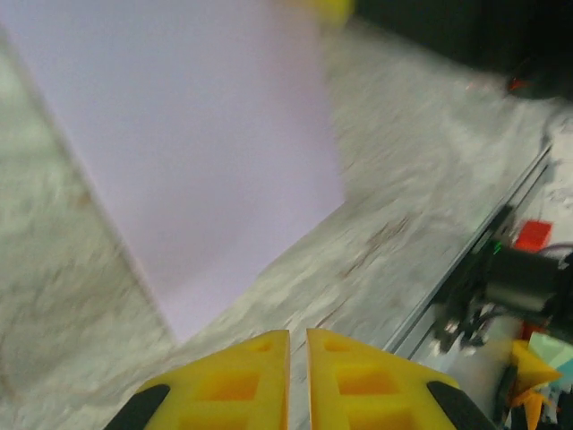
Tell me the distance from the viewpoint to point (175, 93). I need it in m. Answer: 0.100
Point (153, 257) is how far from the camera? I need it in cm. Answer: 10.6
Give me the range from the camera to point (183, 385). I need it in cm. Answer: 6.4
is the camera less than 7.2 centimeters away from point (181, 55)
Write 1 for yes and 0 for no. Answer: 0
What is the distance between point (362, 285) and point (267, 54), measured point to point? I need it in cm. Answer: 13.4
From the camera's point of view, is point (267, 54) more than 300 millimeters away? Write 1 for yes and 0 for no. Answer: 0
